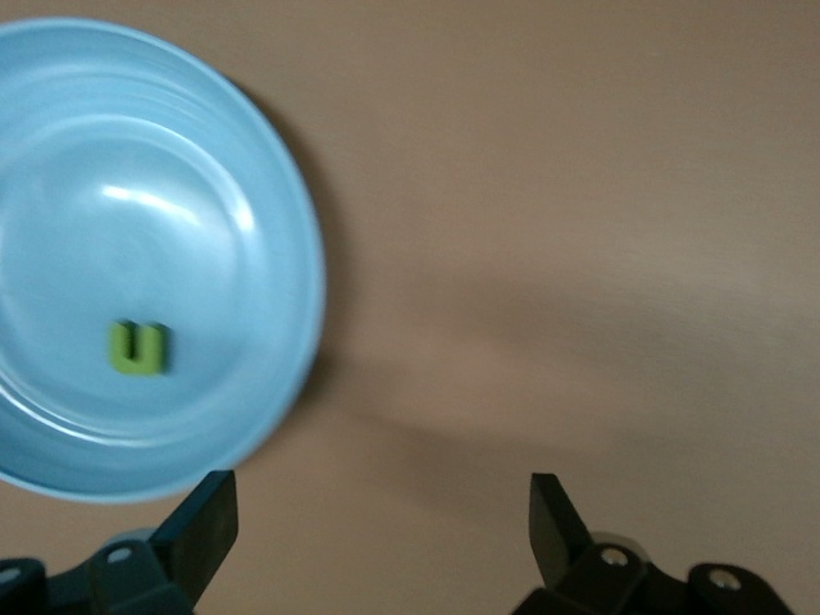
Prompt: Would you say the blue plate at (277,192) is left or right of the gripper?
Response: Pretty sure it's left.

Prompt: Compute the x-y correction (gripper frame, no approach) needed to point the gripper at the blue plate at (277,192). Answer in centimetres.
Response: It's 4.6 cm left and 10.8 cm up in the gripper's frame.

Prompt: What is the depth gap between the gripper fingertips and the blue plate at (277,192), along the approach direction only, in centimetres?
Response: About 5.0 cm, forward only.

